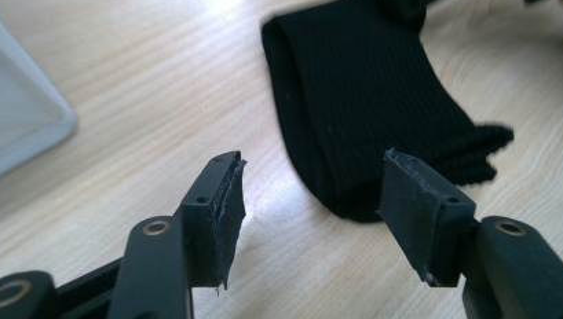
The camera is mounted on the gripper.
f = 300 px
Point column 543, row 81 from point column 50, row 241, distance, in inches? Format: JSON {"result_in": 11}
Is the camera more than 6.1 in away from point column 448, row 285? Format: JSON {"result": false}
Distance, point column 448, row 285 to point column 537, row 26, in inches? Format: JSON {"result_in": 9}
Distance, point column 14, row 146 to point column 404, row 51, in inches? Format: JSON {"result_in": 8}
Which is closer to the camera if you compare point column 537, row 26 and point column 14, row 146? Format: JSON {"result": "point column 14, row 146"}
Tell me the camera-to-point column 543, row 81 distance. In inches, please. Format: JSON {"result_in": 7}
